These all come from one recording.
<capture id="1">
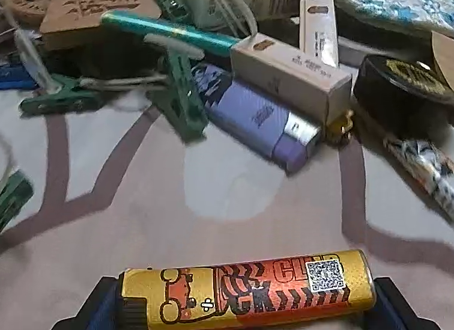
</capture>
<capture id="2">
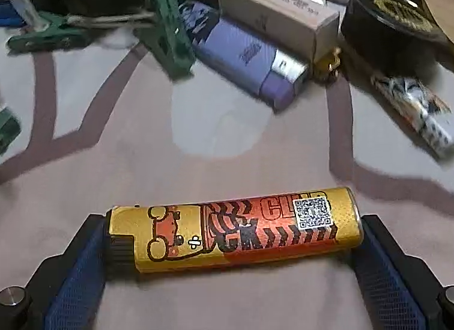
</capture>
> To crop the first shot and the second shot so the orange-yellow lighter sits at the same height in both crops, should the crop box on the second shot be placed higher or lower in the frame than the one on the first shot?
higher
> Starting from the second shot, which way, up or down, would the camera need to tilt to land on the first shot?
up
